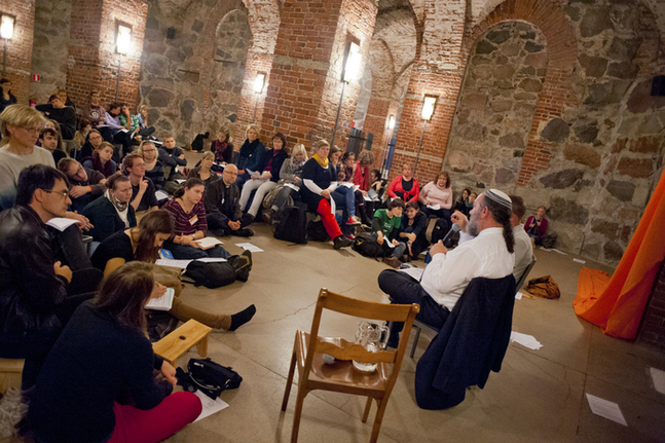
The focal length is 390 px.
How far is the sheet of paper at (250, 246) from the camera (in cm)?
507.4
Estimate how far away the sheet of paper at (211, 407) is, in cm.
228.1
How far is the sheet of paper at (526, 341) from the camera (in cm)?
409.0
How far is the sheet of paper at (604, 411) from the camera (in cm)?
310.7
